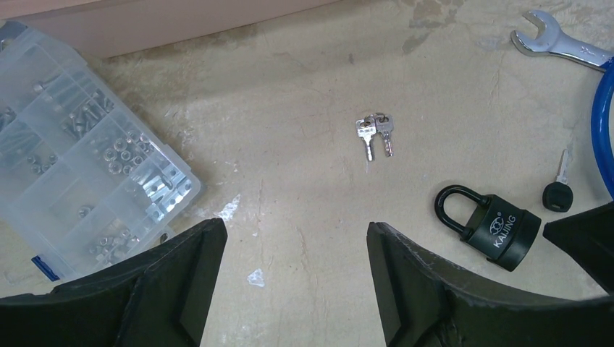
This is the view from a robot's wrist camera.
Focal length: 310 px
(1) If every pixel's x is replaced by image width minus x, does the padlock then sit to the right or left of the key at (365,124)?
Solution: left
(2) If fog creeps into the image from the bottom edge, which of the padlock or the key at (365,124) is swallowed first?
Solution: the padlock
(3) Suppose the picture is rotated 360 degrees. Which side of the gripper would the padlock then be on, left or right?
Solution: right
